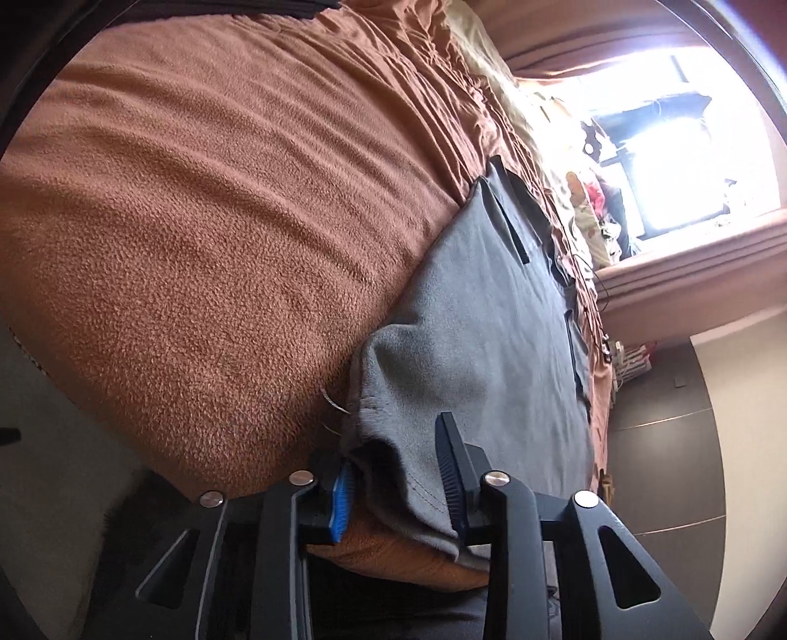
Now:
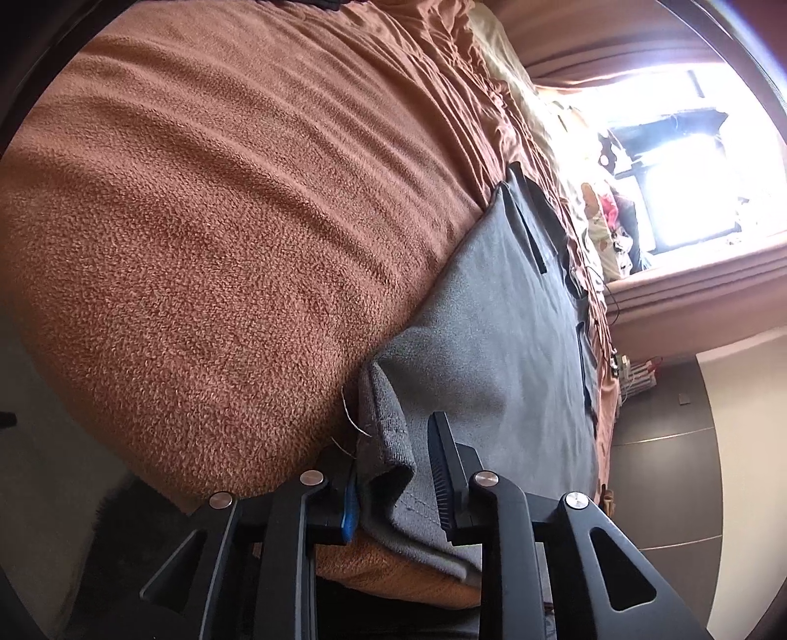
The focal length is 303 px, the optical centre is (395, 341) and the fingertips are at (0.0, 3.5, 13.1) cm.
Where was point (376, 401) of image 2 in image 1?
[361, 382]
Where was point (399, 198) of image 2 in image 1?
[374, 201]
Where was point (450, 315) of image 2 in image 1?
[428, 307]
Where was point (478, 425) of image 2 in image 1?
[463, 409]
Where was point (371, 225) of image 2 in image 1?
[347, 228]
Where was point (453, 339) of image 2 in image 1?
[433, 329]
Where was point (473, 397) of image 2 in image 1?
[457, 383]
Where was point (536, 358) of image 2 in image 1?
[518, 345]
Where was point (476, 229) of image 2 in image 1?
[452, 225]
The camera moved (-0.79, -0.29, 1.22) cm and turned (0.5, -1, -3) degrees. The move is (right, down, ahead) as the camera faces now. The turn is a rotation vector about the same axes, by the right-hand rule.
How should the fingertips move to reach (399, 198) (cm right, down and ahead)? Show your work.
In image 1: (374, 201)
Lens distortion: too large to triangulate
Depth by eye ~ 16.3 cm
Right of the camera ~ 0.2 cm
Down from the camera ~ -8.3 cm
Offset = (right, down, depth) - fingertips = (0.2, -8.3, 16.3) - (0.0, 3.5, 13.1) = (0.2, -11.8, 3.2) cm
Would the fingertips close on that exact spot? no
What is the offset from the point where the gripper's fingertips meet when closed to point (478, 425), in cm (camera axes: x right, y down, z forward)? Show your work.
In image 1: (463, 409)
Lens distortion: too large to triangulate
Depth by eye ~ 16.5 cm
Right of the camera ~ 4.8 cm
Down from the camera ~ 4.8 cm
Offset = (right, down, depth) - fingertips = (4.8, 4.8, 16.5) - (0.0, 3.5, 13.1) = (4.8, 1.3, 3.4) cm
Would the fingertips close on that exact spot? no
